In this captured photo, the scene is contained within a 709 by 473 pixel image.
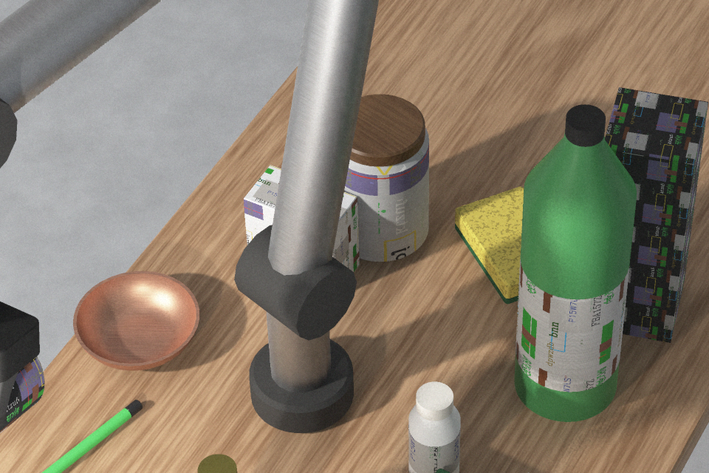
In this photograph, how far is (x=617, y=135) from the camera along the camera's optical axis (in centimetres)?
173.1

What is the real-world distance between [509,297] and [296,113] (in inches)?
14.27

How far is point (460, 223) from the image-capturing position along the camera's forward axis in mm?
1947

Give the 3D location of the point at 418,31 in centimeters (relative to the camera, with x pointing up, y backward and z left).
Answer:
(20.7, -215.8, -6.4)

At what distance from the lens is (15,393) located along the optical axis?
1.491 m

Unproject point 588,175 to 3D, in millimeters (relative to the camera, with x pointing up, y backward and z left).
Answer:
(46, -1626, -178)

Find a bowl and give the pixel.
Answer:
(136, 320)

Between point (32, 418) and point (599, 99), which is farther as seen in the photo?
point (599, 99)

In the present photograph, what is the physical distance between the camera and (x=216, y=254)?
1.952 meters

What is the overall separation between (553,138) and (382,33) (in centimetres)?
22.6

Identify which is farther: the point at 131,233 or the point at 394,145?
the point at 131,233

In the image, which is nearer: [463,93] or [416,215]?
[416,215]

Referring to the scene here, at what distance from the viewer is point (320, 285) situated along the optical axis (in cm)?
169.0

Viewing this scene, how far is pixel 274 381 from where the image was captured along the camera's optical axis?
1801 mm

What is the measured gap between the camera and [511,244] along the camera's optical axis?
6.288ft

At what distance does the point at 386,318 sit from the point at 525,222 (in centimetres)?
25.2

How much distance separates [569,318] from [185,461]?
0.345m

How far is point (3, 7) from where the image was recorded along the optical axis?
3.548 m
